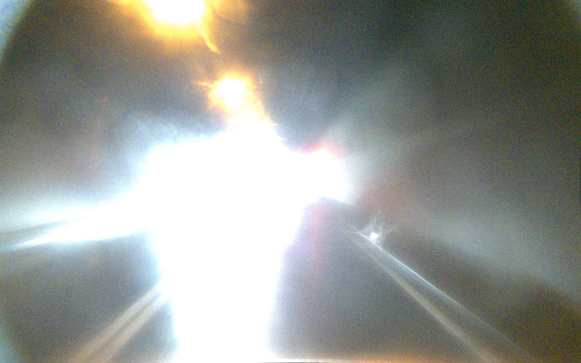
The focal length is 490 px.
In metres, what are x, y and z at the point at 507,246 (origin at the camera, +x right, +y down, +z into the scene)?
(3.24, 0.99, 7.46)

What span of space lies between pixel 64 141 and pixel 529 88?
1381 centimetres

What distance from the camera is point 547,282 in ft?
20.4

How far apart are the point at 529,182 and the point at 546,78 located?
145 cm

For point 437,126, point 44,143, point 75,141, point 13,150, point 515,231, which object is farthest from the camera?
point 75,141

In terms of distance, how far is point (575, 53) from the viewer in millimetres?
5871

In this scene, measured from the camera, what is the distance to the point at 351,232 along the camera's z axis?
1389cm

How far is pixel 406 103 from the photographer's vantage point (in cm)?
1356

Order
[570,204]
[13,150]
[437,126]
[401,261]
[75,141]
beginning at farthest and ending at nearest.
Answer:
[75,141] > [13,150] > [437,126] > [401,261] > [570,204]

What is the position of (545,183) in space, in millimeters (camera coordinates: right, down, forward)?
(3414, 69, 6659)

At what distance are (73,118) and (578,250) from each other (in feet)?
47.5

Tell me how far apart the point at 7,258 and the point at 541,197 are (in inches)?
365

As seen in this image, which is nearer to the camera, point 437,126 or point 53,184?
point 437,126

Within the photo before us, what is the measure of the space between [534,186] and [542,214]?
0.50m

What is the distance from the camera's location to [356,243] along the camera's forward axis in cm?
1176

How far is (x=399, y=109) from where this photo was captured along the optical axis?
14.4m

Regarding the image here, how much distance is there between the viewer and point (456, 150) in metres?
9.92

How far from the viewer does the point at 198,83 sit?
2032cm

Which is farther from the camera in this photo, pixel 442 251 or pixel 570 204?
pixel 442 251

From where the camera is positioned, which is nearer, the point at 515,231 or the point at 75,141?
the point at 515,231

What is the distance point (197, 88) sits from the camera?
2037 centimetres

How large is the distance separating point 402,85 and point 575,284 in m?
8.20

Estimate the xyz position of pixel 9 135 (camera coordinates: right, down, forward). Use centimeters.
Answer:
(-711, -103, 1215)
